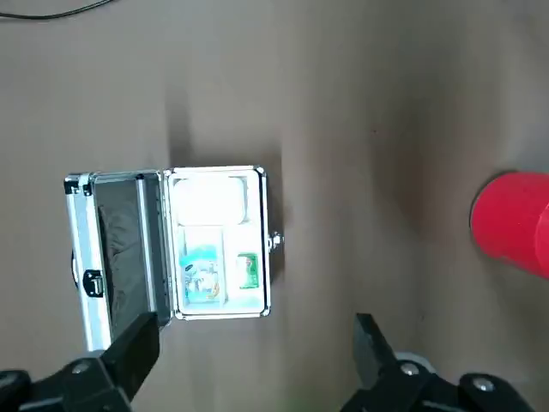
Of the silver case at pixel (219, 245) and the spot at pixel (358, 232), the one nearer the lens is the silver case at pixel (219, 245).
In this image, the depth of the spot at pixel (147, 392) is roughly 69.7 cm.
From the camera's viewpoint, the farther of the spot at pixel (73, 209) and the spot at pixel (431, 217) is the spot at pixel (431, 217).
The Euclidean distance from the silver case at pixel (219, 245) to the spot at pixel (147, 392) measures 39.4 cm.
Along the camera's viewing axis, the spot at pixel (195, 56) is 60.9 cm out.
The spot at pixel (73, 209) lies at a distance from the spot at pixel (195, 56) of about 38.1 cm.
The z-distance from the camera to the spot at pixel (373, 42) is 61.6 cm.
